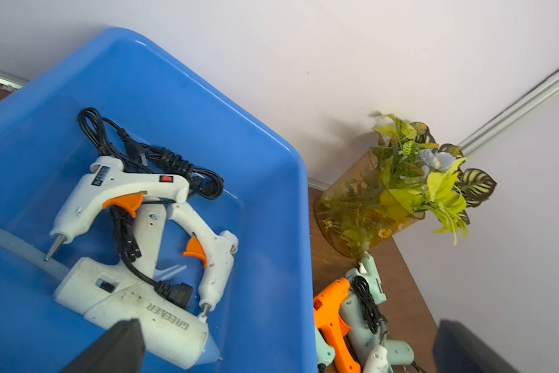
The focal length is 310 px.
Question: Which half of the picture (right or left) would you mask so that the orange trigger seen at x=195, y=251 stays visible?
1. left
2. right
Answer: 2

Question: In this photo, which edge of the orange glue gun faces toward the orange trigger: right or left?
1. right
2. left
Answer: 2

